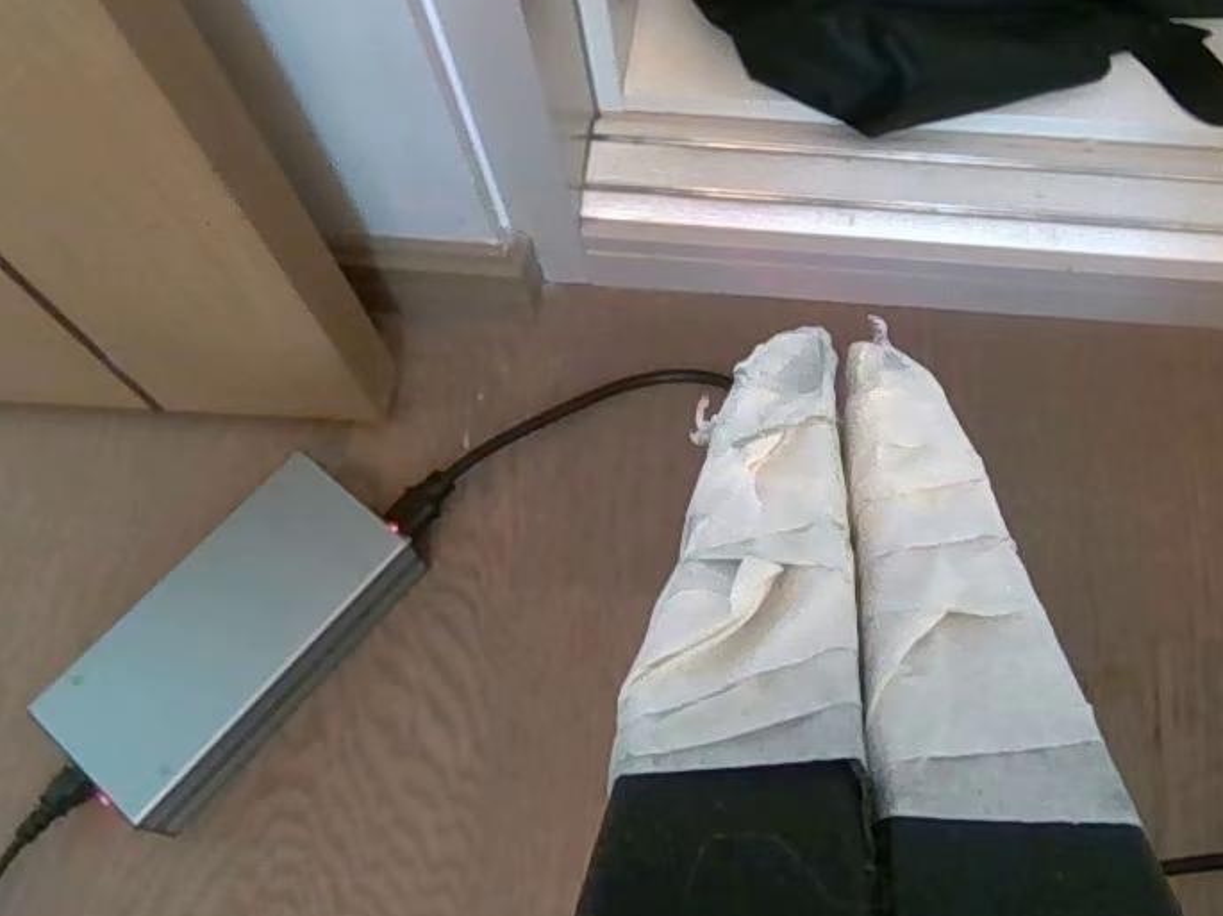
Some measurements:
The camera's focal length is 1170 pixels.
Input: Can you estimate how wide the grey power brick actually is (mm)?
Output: 112
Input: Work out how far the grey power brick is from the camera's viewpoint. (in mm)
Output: 685
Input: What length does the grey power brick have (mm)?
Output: 217
